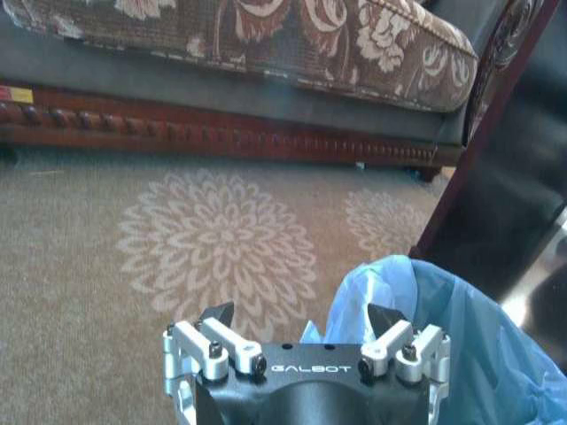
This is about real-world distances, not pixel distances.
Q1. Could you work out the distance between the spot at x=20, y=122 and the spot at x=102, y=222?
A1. 18.3 centimetres

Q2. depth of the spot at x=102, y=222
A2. 58.1 centimetres

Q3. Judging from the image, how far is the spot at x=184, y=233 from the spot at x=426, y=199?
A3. 102.8 centimetres

